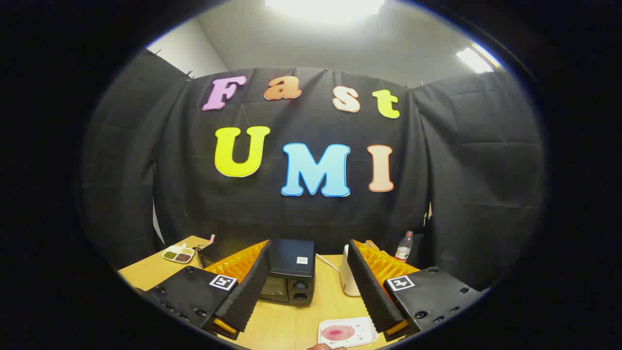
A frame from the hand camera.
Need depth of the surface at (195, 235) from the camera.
67.2 centimetres

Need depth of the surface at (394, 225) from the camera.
83.3 centimetres

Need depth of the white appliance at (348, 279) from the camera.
38.9 centimetres

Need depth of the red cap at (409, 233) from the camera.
51.8 centimetres

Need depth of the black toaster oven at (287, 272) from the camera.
31.1 centimetres

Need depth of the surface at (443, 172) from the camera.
67.2 centimetres

